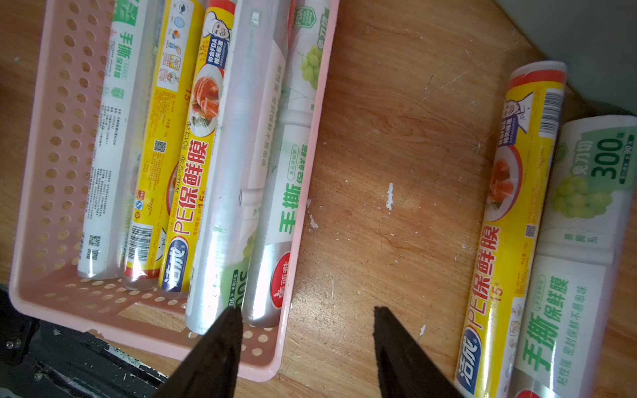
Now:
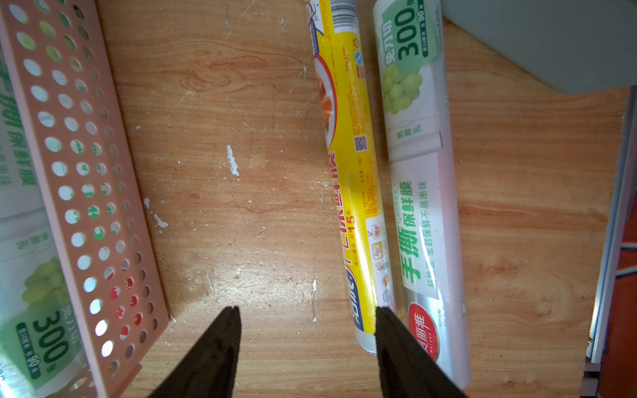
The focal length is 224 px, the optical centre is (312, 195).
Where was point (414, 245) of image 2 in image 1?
[552, 338]
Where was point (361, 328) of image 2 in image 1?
[471, 391]
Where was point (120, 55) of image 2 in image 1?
[333, 85]
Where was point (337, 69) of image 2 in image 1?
[529, 164]
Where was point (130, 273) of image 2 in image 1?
hidden
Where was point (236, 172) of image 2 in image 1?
[389, 207]
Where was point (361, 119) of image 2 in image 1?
[537, 211]
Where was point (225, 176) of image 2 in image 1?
[379, 206]
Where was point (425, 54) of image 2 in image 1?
[622, 181]
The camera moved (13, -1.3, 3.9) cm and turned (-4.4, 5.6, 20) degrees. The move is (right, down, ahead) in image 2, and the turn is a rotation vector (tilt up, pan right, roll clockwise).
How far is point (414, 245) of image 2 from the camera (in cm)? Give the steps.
Same point in image 1: (552, 338)
Lens distortion: small, but non-square pixels can throw off triangulation
Depth by eye ≈ 18.1 cm
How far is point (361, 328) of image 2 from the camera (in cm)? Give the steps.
Same point in image 1: (471, 391)
Lens distortion: small, but non-square pixels can throw off triangulation
Depth by eye ≈ 19.3 cm
